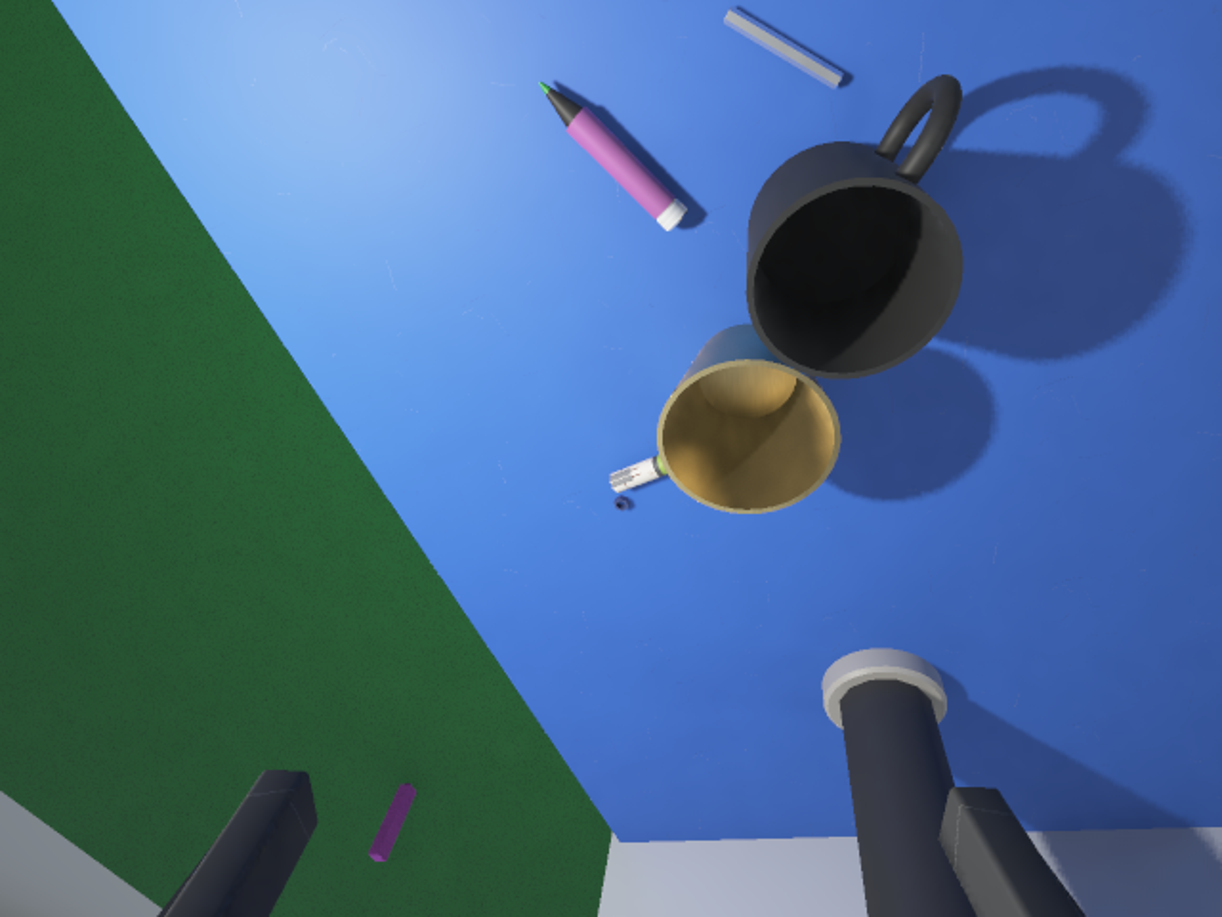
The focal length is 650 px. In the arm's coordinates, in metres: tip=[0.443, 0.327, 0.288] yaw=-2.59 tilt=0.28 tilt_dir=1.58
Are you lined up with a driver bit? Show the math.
Driver bit: pixel (783, 48)
Where the gripper would land: (717, 241)
Gap right in the picture ≈ 0.022 m
Gap up in the picture ≈ 0.090 m
Picture right, in the arm's axes = (cos(yaw), sin(yaw)) = (cos(-2.59), sin(-2.59)) = (-0.852, -0.524)
Picture up, in the arm's axes = (-sin(yaw), cos(yaw)) = (0.524, -0.852)
Move = gap right × picture right + gap up × picture up = 0.022 × (-0.852, -0.524) + 0.090 × (0.524, -0.852) = (0.028, -0.088) m
New position = tip + move = (0.443, 0.327) + (0.028, -0.088) = (0.471, 0.239) m
Length of the move = √(0.028² + (-0.088)²) = 0.092 m
Lined up (within 0.02 m)? 0.092 ≥ 0.02, so no
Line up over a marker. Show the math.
Marker: pixel (617, 159)
Where the gripper would land: (717, 241)
Gap right in the picture ≈ -0.054 m
Gap up in the picture ≈ 0.042 m
Picture right, in the arm's axes = (cos(yaw), sin(yaw)) = (cos(-2.59), sin(-2.59)) = (-0.852, -0.524)
Picture up, in the arm's axes = (-sin(yaw), cos(yaw)) = (0.524, -0.852)
Move = gap right × picture right + gap up × picture up = -0.054 × (-0.852, -0.524) + 0.042 × (0.524, -0.852) = (0.068, -0.007) m
New position = tip + move = (0.443, 0.327) + (0.068, -0.007) = (0.511, 0.320) m
Length of the move = √(0.068² + (-0.007)²) = 0.068 m
Lined up before moving (within 0.02 m)? 0.068 ≥ 0.02, so no
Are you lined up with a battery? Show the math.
Battery: pixel (636, 474)
Where the gripper would land: (717, 241)
Gap right in the picture ≈ -0.040 m
Gap up in the picture ≈ -0.151 m
Picture right, in the arm's axes = (cos(yaw), sin(yaw)) = (cos(-2.59), sin(-2.59)) = (-0.852, -0.524)
Picture up, in the arm's axes = (-sin(yaw), cos(yaw)) = (0.524, -0.852)
Move = gap right × picture right + gap up × picture up = -0.040 × (-0.852, -0.524) + (-0.151) × (0.524, -0.852) = (-0.045, 0.150) m
New position = tip + move = (0.443, 0.327) + (-0.045, 0.150) = (0.398, 0.477) m
Length of the move = √((-0.045)² + 0.150²) = 0.157 m
Lined up (within 0.02 m)? 0.157 ≥ 0.02, so no
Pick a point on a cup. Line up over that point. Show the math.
Cup: pixel (747, 428)
Where the gripper would land: (717, 241)
Gap right in the picture ≈ 0.028 m
Gap up in the picture ≈ -0.109 m
Picture right, in the arm's axes = (cos(yaw), sin(yaw)) = (cos(-2.59), sin(-2.59)) = (-0.852, -0.524)
Picture up, in the arm's axes = (-sin(yaw), cos(yaw)) = (0.524, -0.852)
Move = gap right × picture right + gap up × picture up = 0.028 × (-0.852, -0.524) + (-0.109) × (0.524, -0.852) = (-0.081, 0.078) m
New position = tip + move = (0.443, 0.327) + (-0.081, 0.078) = (0.362, 0.405) m
Length of the move = √((-0.081)² + 0.078²) = 0.112 m
Lined up before moving (within 0.02 m)? 0.112 ≥ 0.02, so no
